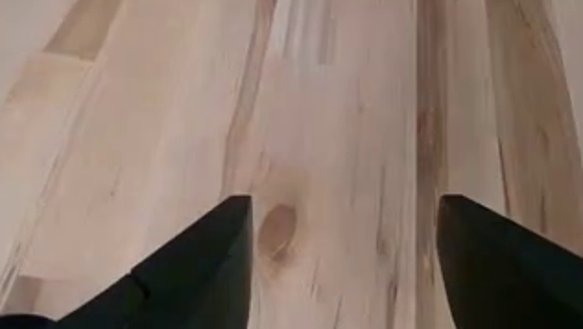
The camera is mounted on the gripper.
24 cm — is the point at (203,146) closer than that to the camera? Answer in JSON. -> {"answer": false}
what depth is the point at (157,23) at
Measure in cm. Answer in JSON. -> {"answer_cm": 35.4}
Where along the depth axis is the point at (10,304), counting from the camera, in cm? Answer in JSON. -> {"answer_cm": 26.4}
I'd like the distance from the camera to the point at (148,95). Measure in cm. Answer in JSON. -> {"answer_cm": 32.6}
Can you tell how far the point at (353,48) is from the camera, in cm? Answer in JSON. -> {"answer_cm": 35.0}
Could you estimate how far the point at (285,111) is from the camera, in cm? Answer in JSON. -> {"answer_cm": 32.4}
